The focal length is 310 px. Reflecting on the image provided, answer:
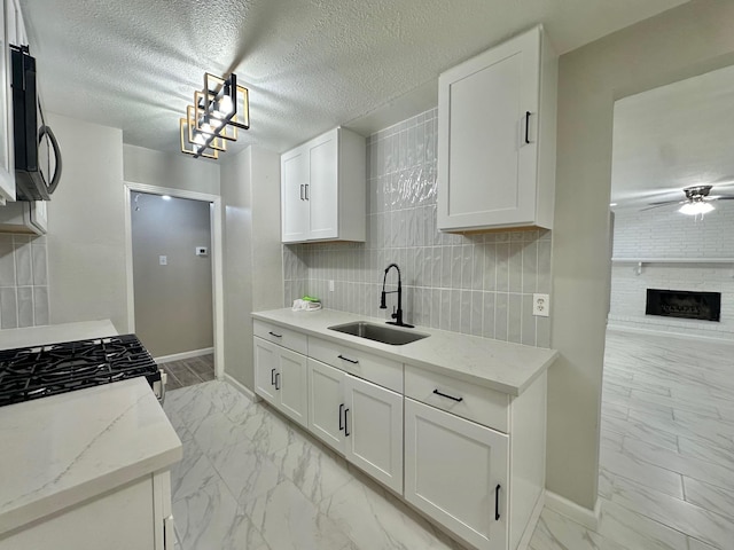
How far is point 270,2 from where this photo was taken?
3.98 feet

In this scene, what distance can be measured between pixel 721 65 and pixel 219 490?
10.3 ft

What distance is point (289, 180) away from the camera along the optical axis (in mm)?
2807

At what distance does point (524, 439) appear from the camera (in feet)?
4.39

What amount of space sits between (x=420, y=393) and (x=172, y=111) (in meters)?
2.39

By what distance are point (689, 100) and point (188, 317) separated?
5226 millimetres

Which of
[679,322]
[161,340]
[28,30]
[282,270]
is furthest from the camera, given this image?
[679,322]

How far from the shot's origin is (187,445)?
218cm

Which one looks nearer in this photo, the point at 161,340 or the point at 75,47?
the point at 75,47

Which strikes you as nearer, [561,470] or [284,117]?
[561,470]

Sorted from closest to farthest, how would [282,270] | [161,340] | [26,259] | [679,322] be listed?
[26,259] < [282,270] < [161,340] < [679,322]

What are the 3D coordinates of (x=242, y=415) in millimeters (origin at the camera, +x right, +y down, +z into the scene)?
(-1058, 1194, 2609)

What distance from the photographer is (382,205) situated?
241cm

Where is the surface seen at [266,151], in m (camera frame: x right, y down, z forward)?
(-0.92, -1.14, 2.83)

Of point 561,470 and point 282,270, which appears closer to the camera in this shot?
point 561,470

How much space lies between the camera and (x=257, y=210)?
2.79 meters

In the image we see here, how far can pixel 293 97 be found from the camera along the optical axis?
1931 millimetres

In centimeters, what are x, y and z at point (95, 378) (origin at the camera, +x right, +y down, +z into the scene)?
(-91, 35, 103)

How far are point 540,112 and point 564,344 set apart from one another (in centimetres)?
111

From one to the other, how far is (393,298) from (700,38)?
194cm

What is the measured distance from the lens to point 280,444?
2209 millimetres

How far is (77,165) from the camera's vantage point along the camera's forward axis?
2201 millimetres

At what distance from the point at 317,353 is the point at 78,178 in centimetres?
213
